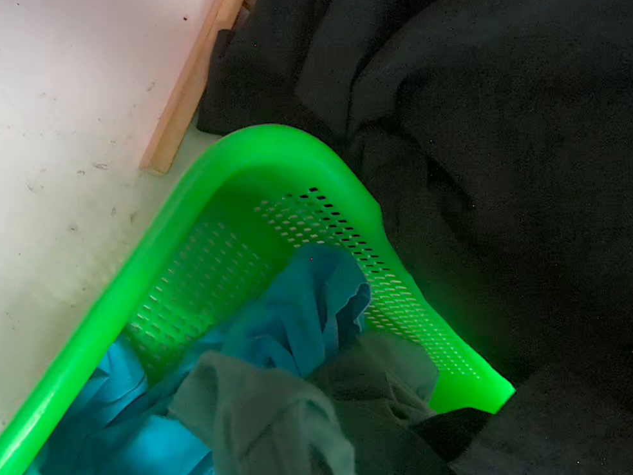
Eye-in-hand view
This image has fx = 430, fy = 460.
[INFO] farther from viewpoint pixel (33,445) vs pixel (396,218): pixel (396,218)
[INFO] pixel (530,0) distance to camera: 18.3 centimetres
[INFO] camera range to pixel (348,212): 26.1 centimetres
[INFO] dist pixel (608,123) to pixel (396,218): 10.5 centimetres
